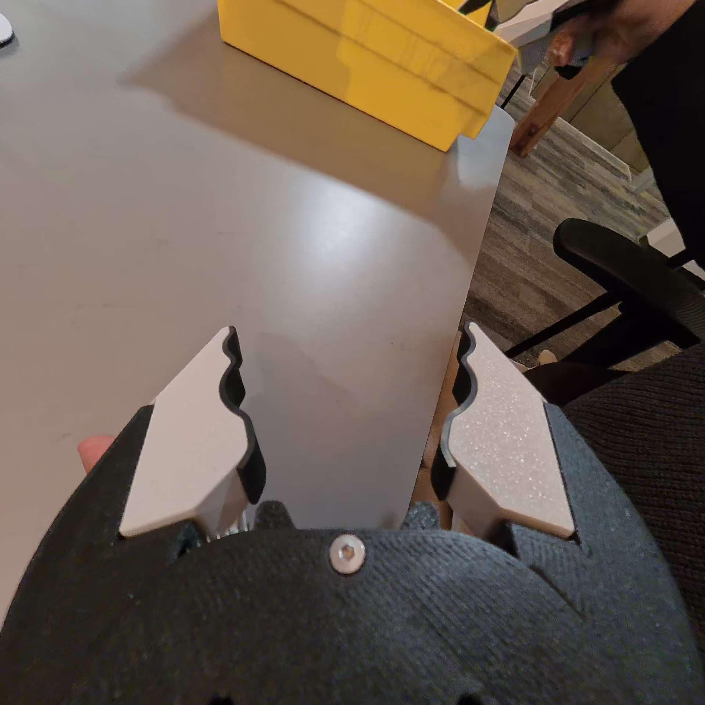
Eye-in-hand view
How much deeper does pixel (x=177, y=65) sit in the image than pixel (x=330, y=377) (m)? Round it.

0.08 m

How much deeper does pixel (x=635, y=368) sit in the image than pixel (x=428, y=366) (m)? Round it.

1.31 m

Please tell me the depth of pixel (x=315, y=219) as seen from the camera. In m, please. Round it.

0.24 m

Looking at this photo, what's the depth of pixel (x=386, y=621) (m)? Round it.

0.04 m

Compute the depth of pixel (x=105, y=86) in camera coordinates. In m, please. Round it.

0.22 m

